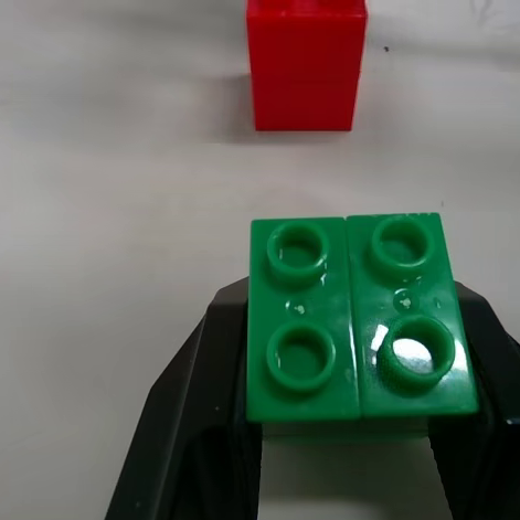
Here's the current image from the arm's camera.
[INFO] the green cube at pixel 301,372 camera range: 6.6 cm
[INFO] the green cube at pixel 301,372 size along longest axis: 3.3 cm
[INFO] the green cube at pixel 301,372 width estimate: 1.6 cm
